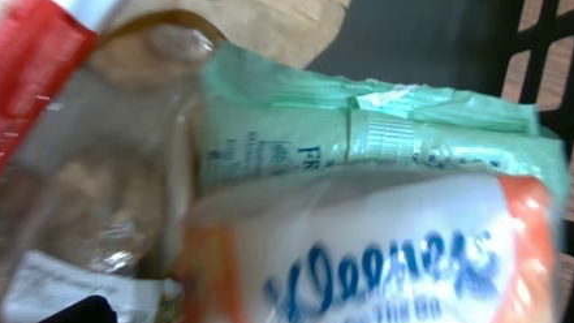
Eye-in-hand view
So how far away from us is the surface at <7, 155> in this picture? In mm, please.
155 mm, roughly.

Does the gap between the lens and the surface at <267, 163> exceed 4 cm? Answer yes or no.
yes

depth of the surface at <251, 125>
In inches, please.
3.2 in, roughly.

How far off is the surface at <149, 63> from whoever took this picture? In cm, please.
It's 16.3 cm away.

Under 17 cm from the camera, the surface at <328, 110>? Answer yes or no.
yes

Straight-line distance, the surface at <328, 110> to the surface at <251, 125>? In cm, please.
Close to 1.5 cm.

